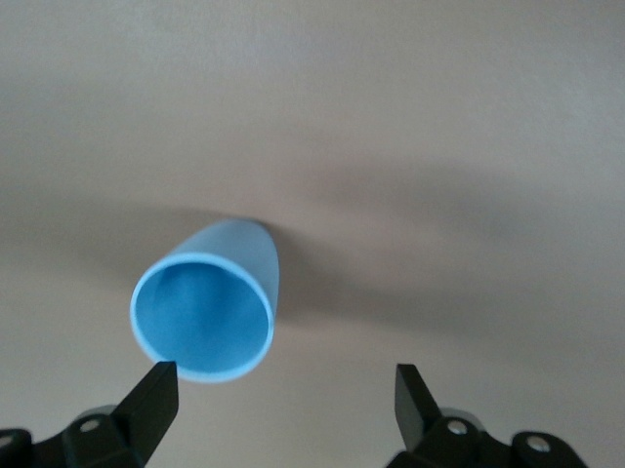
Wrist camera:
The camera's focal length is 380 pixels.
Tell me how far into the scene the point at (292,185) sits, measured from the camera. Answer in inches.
~11.0 in.

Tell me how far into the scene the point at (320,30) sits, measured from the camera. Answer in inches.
~9.7 in.

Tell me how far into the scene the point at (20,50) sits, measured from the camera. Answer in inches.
~10.0 in.

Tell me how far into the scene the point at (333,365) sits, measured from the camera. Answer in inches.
~12.9 in.

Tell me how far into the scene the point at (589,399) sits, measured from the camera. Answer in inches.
~13.2 in.

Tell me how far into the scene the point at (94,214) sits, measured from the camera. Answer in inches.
~11.4 in.

